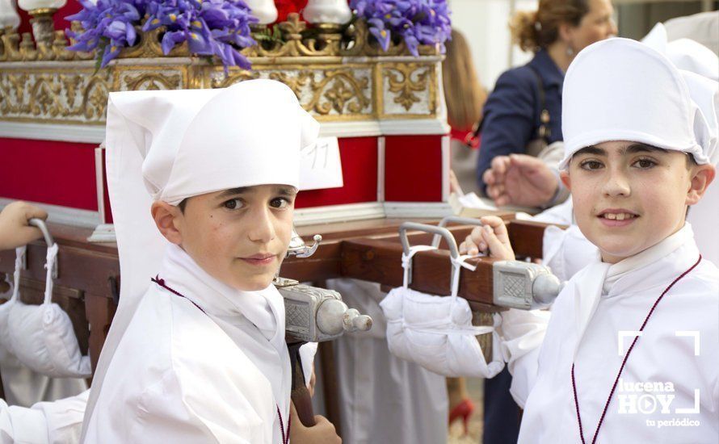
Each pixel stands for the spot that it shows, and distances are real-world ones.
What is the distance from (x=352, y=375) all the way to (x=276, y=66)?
0.83 metres

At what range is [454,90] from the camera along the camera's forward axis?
4.55 m

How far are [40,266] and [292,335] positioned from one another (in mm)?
897

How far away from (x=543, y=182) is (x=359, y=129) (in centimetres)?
89

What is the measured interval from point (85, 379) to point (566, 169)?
1460 millimetres

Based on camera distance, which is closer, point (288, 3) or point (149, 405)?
point (149, 405)

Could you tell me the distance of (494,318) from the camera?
2117 mm

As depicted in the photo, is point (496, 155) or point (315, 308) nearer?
point (315, 308)

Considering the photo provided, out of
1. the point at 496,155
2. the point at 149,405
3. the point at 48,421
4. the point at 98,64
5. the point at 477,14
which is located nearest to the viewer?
the point at 149,405

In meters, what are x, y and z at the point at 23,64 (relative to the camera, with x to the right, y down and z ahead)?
(-0.89, -0.42, 2.67)

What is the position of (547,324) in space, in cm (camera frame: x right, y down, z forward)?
(38, 21, 207)

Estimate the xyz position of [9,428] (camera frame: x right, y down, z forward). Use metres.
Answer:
(-0.65, 0.39, 1.89)

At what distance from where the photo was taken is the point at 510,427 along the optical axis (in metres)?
3.36

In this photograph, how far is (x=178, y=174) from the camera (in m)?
1.63

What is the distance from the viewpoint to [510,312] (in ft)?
6.96

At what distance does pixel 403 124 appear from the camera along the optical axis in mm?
2697

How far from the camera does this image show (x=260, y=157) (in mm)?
1623

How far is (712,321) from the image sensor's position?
1580mm

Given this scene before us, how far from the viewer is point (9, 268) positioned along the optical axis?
2580 millimetres

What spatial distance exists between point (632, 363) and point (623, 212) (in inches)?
9.8

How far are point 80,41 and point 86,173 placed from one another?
323mm

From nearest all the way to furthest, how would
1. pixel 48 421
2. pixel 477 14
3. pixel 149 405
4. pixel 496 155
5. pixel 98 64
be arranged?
1. pixel 149 405
2. pixel 48 421
3. pixel 98 64
4. pixel 496 155
5. pixel 477 14

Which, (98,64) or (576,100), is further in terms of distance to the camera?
(98,64)
